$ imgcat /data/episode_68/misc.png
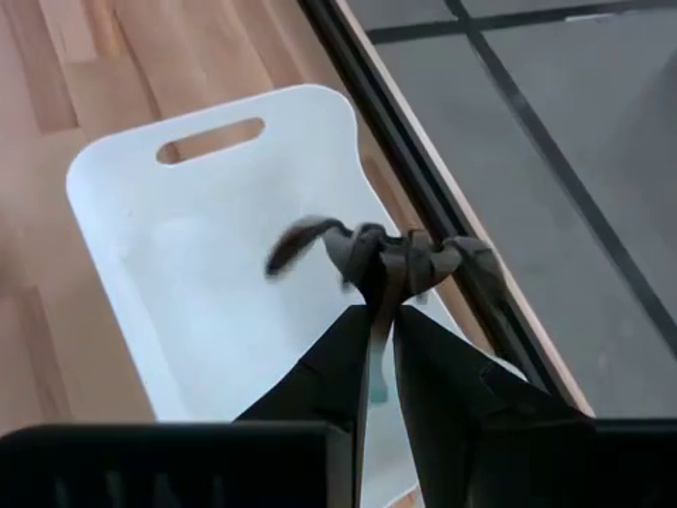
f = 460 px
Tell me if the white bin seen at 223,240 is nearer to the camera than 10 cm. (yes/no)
No

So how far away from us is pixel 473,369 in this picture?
7.2 cm

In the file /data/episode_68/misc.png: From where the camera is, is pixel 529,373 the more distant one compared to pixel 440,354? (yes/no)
Yes

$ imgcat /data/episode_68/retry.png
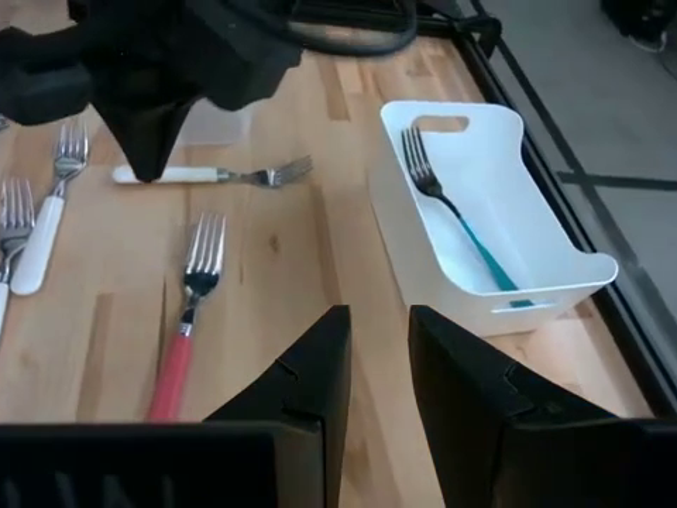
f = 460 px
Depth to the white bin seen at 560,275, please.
36.3 cm

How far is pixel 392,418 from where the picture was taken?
30.7 cm

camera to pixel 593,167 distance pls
200.4 cm

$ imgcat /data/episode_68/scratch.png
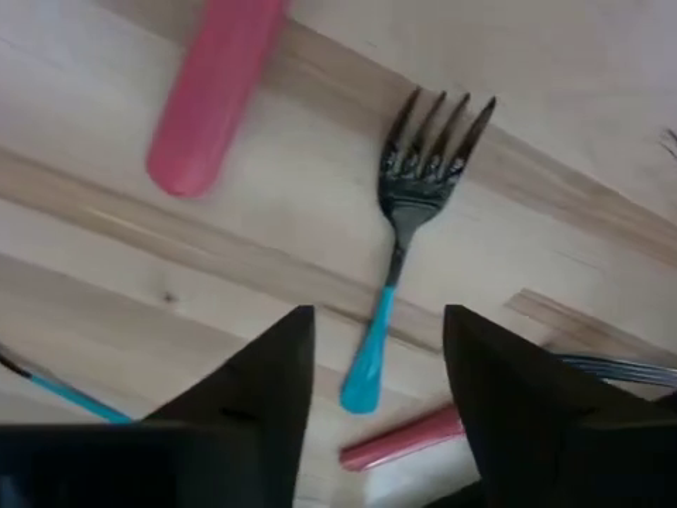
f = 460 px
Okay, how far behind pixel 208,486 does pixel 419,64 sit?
6.5 cm

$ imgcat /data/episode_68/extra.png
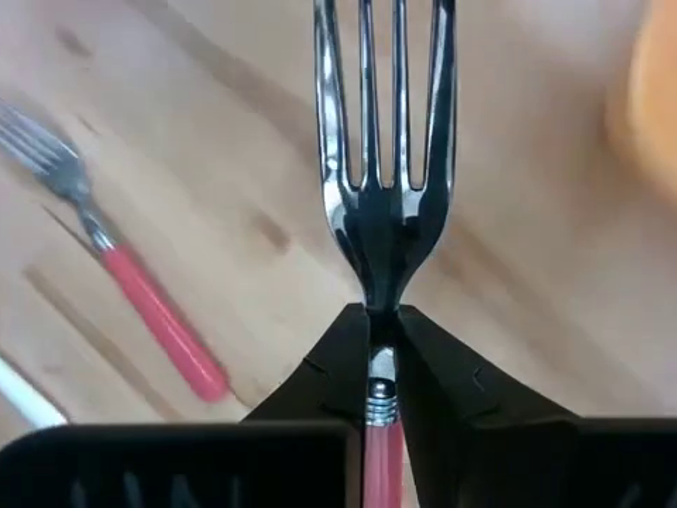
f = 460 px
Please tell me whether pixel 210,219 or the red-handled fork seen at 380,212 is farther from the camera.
Pixel 210,219

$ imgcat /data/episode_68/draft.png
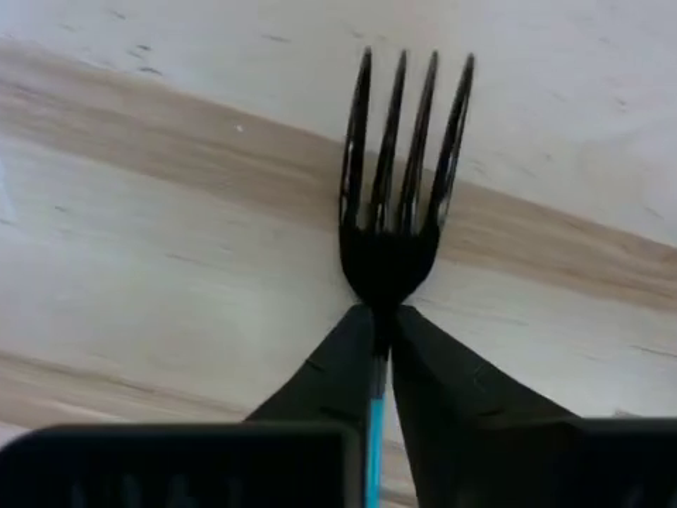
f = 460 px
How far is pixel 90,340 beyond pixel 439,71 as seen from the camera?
2.7 cm

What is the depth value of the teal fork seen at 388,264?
10.2 cm

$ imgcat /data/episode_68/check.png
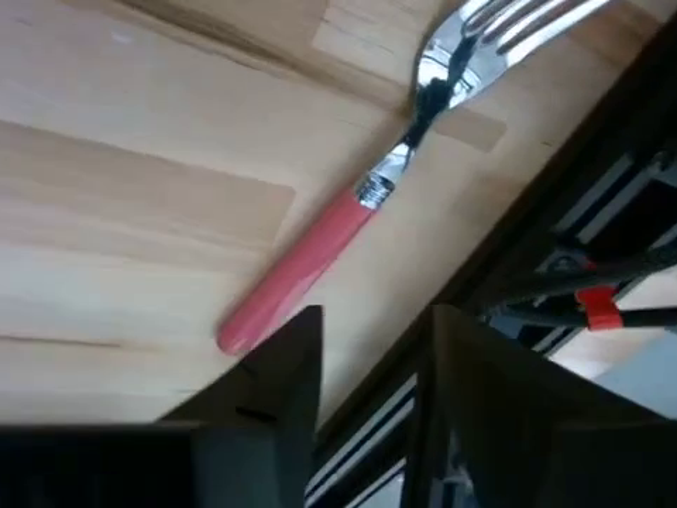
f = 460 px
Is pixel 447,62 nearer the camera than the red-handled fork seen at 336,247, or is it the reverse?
Pixel 447,62

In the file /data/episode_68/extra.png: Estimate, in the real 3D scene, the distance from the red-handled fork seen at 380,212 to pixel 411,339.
2.9 cm

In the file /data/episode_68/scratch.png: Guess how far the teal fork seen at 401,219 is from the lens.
14.2 cm

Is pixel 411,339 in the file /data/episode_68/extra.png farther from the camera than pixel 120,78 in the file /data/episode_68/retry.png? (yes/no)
No

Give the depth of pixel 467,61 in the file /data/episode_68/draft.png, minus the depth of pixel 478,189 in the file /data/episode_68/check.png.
-7.6 cm

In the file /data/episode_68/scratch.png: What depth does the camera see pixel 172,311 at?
19.2 cm

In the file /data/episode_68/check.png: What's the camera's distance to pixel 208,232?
15.4 cm

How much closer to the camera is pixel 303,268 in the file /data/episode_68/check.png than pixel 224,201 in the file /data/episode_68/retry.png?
22.2 cm

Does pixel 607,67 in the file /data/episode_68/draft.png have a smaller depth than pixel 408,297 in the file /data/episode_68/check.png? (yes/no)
Yes

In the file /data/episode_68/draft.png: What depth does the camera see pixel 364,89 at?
9.0 cm

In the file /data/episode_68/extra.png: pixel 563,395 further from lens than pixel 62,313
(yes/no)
No

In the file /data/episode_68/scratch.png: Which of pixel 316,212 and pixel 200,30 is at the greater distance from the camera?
Pixel 316,212

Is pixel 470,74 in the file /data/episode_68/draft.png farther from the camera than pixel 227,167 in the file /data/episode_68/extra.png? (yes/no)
No

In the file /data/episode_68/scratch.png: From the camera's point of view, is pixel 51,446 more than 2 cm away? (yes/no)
Yes

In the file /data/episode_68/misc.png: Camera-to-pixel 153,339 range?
24.0 cm

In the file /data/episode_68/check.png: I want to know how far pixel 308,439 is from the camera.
8.4 cm

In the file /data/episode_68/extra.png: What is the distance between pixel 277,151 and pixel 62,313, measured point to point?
16.2 cm

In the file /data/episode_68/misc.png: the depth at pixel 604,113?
170.3 cm

